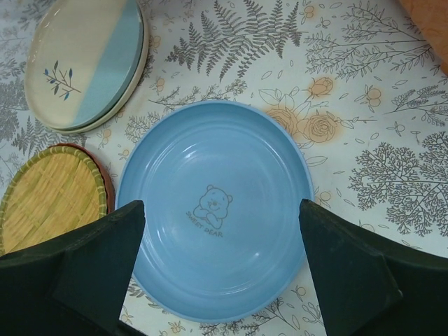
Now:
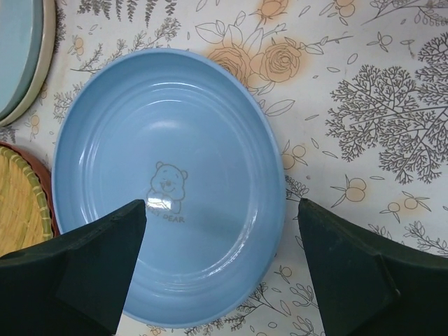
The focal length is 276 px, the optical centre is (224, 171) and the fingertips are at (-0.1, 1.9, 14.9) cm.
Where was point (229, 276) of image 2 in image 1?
[254, 287]
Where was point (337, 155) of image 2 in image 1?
[354, 203]
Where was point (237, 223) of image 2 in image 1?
[268, 244]
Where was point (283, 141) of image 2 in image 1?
[314, 186]
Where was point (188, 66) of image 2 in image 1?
[249, 117]
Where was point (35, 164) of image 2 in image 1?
[101, 168]
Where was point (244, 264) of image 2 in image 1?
[269, 278]
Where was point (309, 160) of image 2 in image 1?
[332, 204]
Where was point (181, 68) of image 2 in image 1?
[243, 117]
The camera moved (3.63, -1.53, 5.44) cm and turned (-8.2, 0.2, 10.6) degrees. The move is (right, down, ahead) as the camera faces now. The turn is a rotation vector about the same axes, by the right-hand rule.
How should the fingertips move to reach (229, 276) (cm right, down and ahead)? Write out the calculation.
Same point in image 1: (254, 287)
Lens distortion: small
With the camera's turn undone = (254, 287) rotated by (8.2, -0.2, -10.6) degrees = (268, 236)
Parallax in y = 236 - 276 = -40 px
Pixels from centre = 236 - 171 = 65 px
Depth = (focal length * move down - pixels from centre * move ahead) / parallax = (276 * (-1.53) - 65 * 5.44) / (-40) = (-422.28 - 353.6) / (-40) = -775.88 / (-40) = 19.4 cm
Right of the camera = (x - centre x) * depth / focal length = (229 - 224) * 19.4 / 276 = 0.4 cm
Down from the camera = (y - centre y) * depth / focal length = (276 - 171) * 19.4 / 276 = 7.4 cm
From the fingertips = (right, down, depth) - fingertips = (0.4, 7.4, 19.4) - (-0.1, 1.9, 14.9) = (0.5, 5.5, 4.5) cm
Would closing now pinch that exact spot? no
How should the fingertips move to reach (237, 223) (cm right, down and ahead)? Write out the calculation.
Same point in image 1: (268, 244)
Lens distortion: small
With the camera's turn undone = (268, 244) rotated by (8.2, -0.2, -10.6) degrees = (275, 194)
Parallax in x = 275 - 237 = 38 px
Pixels from centre = 275 - 224 = 51 px
Depth = (focal length * move right - pixels from centre * move ahead) / parallax = (276 * 3.63 - 51 * 5.44) / 38 = (1001.88 - 277.44) / 38 = 724.44 / 38 = 19.1 cm
Right of the camera = (x - centre x) * depth / focal length = (237 - 224) * 19.1 / 276 = 0.9 cm
Down from the camera = (y - centre y) * depth / focal length = (223 - 171) * 19.1 / 276 = 3.6 cm
From the fingertips = (right, down, depth) - fingertips = (0.9, 3.6, 19.1) - (-0.1, 1.9, 14.9) = (1.0, 1.7, 4.2) cm
Would closing now pinch that exact spot? no
